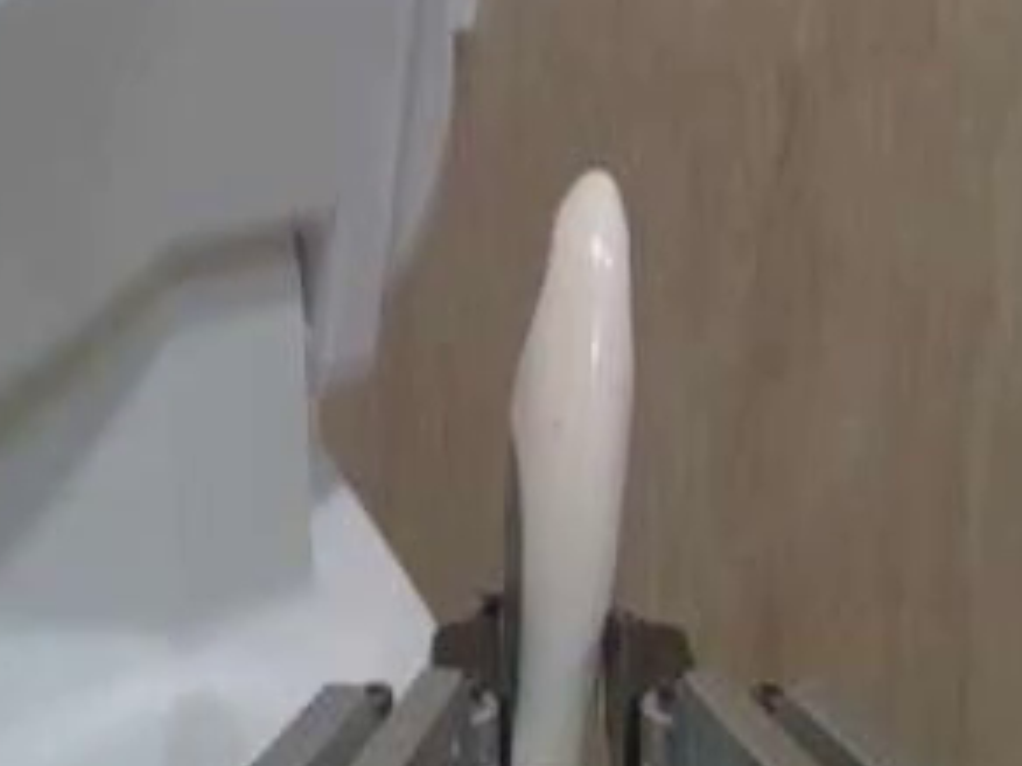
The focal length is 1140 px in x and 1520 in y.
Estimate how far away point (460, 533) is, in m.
0.72
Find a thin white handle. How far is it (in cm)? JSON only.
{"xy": [579, 358], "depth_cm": 21.0}
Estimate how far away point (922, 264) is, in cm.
54.0
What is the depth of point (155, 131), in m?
0.28
